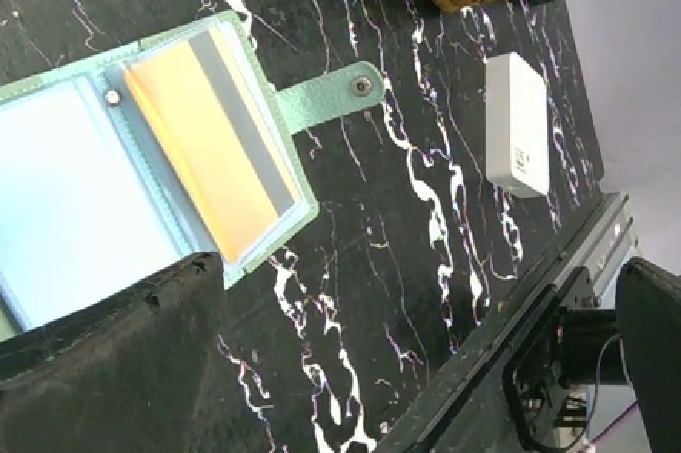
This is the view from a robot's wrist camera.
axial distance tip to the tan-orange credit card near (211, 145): 10.3 centimeters.
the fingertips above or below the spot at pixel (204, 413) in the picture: Above.
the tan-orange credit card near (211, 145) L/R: Left.
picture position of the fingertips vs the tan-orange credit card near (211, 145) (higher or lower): Lower.
